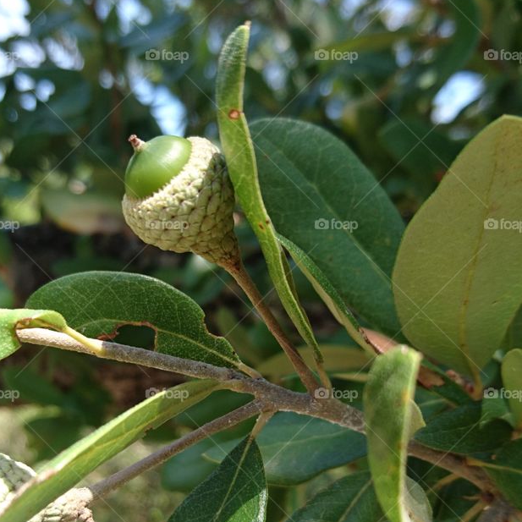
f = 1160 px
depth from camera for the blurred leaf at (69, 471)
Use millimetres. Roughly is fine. 142
